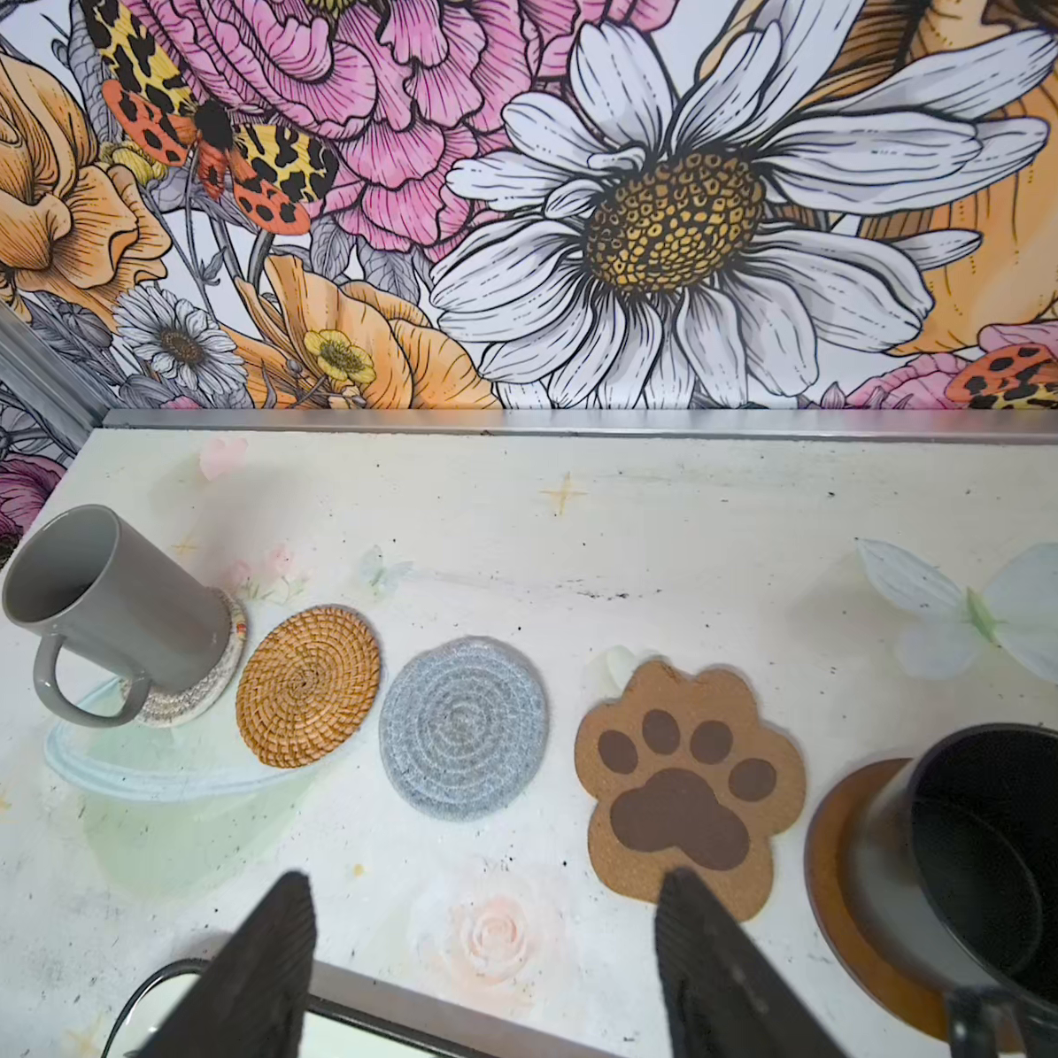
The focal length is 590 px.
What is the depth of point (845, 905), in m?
0.273
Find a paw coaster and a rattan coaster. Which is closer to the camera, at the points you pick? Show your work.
Paw coaster: pixel (692, 780), depth ≈ 31.9 cm
Rattan coaster: pixel (309, 676), depth ≈ 41.5 cm
Compare the depths: 31.9 < 41.5
Answer: paw coaster
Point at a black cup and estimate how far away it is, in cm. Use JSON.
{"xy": [1029, 883], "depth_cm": 25.8}
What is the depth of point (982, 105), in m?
0.276
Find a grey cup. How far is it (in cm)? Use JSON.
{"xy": [96, 591], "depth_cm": 34.5}
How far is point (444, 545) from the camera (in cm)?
44.5
